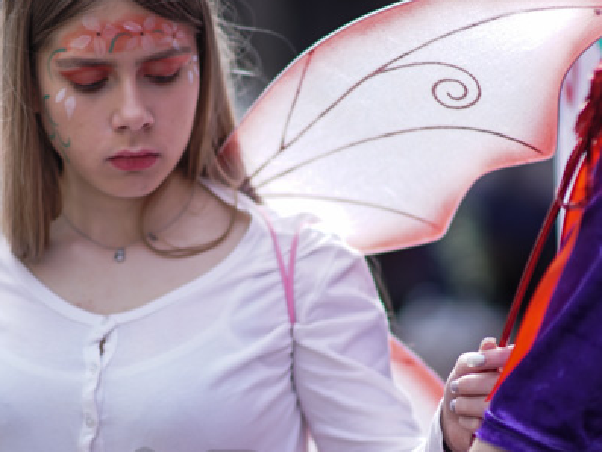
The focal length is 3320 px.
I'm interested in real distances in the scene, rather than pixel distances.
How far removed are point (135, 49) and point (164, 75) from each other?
0.23 feet

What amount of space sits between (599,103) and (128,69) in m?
0.92

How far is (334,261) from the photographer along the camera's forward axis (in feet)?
14.8

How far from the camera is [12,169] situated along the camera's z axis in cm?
463

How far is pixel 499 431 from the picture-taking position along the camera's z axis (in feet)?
12.0

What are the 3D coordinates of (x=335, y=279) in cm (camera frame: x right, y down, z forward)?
(5, 7, 451)

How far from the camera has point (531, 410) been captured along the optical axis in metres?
3.63

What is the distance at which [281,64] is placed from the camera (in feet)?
69.7

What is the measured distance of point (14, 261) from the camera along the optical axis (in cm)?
458

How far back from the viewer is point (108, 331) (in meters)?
4.41

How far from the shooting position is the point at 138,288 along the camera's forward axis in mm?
4505

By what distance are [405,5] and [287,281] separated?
1.39ft

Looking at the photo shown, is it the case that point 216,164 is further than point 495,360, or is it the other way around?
point 216,164

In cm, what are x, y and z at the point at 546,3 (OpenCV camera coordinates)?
(32, -29, 433)

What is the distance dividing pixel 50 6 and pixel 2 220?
0.34 m

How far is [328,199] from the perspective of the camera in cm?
485

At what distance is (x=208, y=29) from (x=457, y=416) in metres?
0.90

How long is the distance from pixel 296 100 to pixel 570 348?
130cm

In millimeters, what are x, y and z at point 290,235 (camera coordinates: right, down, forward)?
(-15, 14, 4567)
